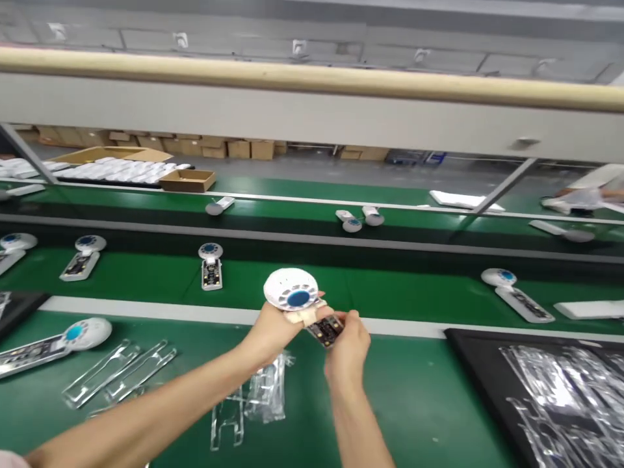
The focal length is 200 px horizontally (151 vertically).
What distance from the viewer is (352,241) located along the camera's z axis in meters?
0.624

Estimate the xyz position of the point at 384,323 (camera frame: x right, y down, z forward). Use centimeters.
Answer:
(16.0, 26.8, 49.4)

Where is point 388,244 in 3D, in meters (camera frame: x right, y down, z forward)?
(0.222, 0.040, 0.649)

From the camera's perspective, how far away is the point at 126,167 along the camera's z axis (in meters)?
0.979

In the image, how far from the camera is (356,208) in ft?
3.061

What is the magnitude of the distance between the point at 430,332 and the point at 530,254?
1.560ft

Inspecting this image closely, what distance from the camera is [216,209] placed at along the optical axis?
74.5 cm

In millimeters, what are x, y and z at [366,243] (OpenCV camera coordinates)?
(157, 35, 635)

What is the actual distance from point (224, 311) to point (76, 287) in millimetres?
379

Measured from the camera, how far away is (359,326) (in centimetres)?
30.2

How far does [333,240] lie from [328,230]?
10.11 inches

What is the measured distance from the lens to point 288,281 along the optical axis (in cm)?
22.9

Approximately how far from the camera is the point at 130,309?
394 mm

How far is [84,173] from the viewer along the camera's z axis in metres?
0.828

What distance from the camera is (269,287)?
0.767 feet

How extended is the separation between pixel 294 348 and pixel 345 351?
0.573ft
